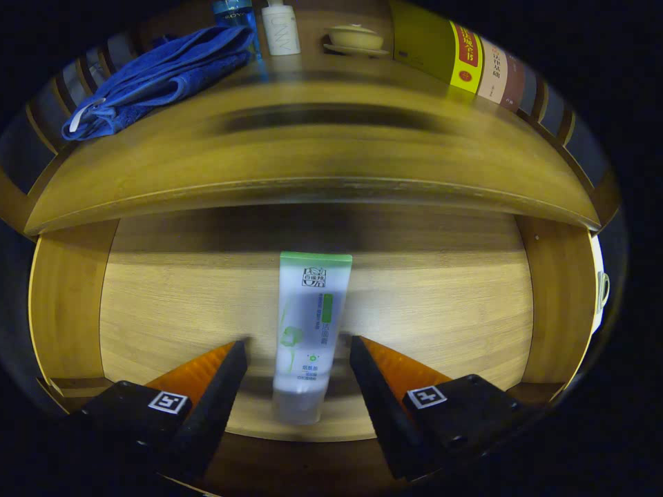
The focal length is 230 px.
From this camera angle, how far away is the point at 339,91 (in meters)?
0.089

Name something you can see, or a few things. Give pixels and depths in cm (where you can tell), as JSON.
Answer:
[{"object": "white tube", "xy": [308, 331]}, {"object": "countertop", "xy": [304, 159], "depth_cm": 6.4}, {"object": "open drawer", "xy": [435, 310], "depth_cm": 17.1}]

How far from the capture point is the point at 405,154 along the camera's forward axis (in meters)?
0.067

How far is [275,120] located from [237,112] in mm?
24

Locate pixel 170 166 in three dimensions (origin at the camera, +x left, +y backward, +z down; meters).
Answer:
(0.058, -0.064, -0.037)

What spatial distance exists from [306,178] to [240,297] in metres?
0.145

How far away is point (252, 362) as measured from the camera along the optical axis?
0.488 ft

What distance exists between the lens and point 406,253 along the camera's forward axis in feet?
0.627

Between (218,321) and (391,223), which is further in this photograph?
(391,223)

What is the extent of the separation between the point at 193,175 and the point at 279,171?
0.030 metres

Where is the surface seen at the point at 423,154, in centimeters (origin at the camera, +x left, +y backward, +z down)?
(-3.3, -6.8, -3.7)

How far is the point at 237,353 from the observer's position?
123 mm

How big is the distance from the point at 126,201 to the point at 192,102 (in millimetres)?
88

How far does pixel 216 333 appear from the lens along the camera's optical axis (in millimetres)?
155

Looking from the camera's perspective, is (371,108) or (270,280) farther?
(270,280)

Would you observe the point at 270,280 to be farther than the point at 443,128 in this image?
Yes

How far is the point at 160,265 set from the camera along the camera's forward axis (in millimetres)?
176

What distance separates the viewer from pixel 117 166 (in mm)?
66
